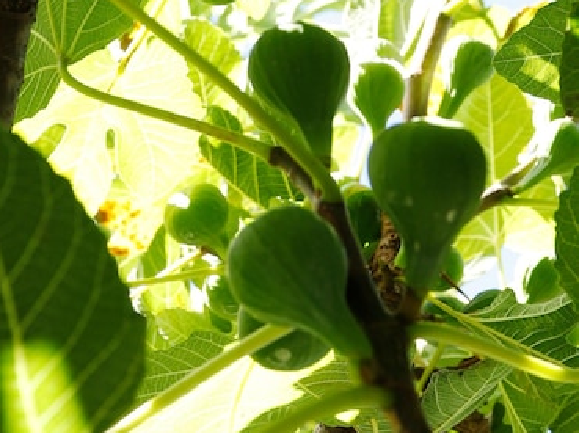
Prompt: What distance separates the tree branch located at 411,430 from the camera? Tell me briefly.
Response: 44.1 cm, roughly.

Prompt: Tell me whether the fig stem located at 184,52 is closer to the camera than the point at 71,284.
Response: nope

Prompt: If I'm looking through this camera, how far away is the green fig located at 427,189? Tell me briefly.
Response: 50.3 cm, roughly.

Prompt: Estimate the camera's range to the point at 447,193. Tell me briefly.
Response: Somewhere near 50.3 cm.

Prompt: Work out how far the point at 526,320 is from the camera's viewpoint. Tell me briefly.
Response: It's roughly 70.7 cm from the lens.

Prompt: From this vantage point, how far off is the point at 54,369? Tell me briefly.
Response: 46.0 cm, roughly.

Prompt: Quick check: how far is the tree branch located at 411,430 from the green fig located at 427,189? Tell me briefly.
Response: 8.7 cm

